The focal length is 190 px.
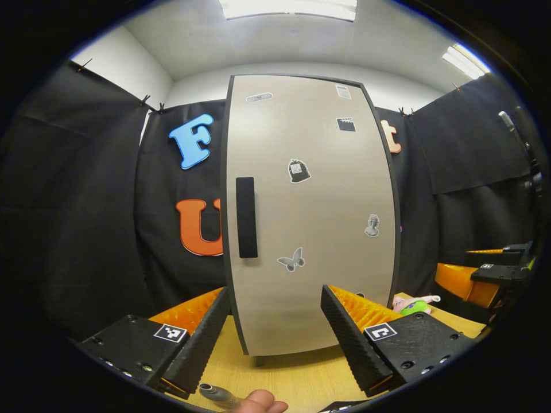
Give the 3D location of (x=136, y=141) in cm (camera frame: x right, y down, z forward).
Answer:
(-70.8, -37.5, 68.2)

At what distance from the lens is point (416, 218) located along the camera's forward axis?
717 millimetres

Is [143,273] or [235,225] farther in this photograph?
[143,273]

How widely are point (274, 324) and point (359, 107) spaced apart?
579 millimetres

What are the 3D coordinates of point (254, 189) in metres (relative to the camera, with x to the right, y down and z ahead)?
(-0.036, -0.033, 0.316)

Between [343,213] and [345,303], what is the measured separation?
233 millimetres

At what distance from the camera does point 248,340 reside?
0.279m

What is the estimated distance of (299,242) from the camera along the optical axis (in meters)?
0.310

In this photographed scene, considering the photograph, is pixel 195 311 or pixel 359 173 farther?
pixel 359 173

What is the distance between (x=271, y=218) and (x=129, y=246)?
735 millimetres

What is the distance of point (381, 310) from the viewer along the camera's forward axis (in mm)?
83

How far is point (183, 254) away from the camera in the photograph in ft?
2.271

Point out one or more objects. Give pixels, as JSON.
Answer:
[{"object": "black cloth wall", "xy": [80, 218]}]

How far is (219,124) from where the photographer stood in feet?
2.676

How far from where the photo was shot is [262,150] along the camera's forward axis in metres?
0.327

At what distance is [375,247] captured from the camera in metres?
0.315

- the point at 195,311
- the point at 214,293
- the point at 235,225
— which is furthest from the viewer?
the point at 235,225

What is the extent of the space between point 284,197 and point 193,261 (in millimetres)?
593
